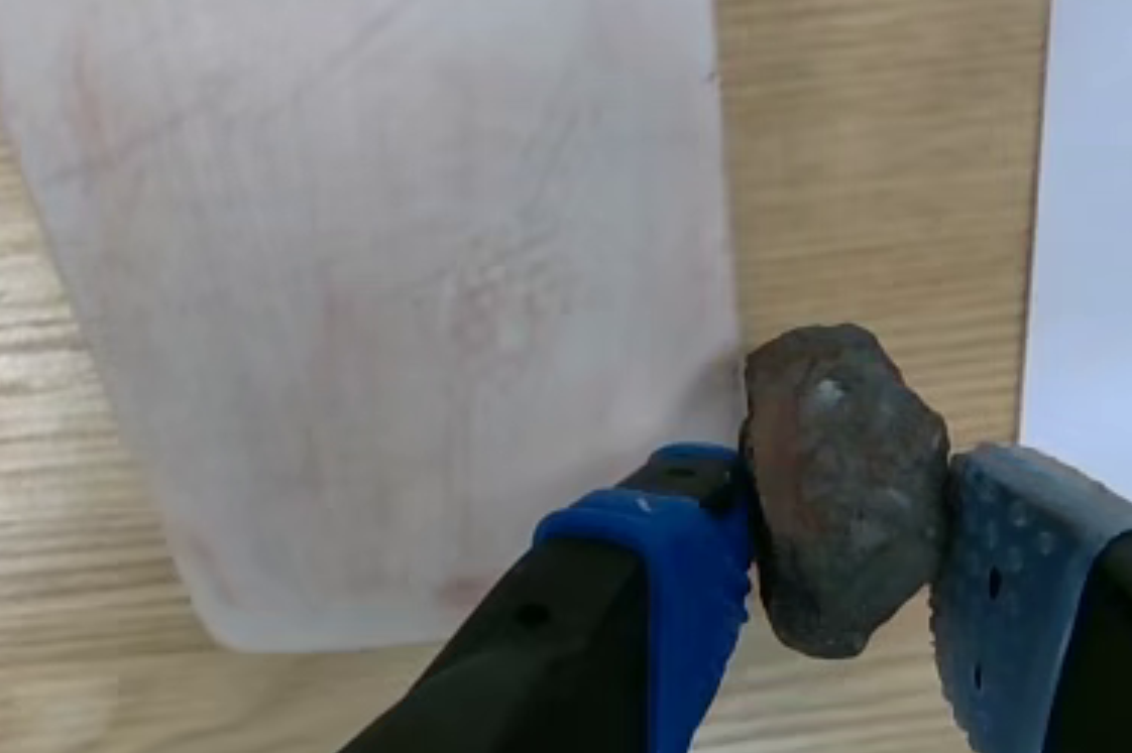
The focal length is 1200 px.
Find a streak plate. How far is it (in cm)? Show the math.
Position in the image: (370, 158)
Edges: (33, 197), (721, 145)
Apparent size = √((721 − 33)² + (197 − 145)²) = 690 px
Real size ≈ 6.3 cm
Depth = focal length × real size / apparent size = 1200 × 6.3 / 690 = 11.0 cm
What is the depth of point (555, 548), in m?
0.117
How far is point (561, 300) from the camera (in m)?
0.116
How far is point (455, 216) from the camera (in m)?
0.111
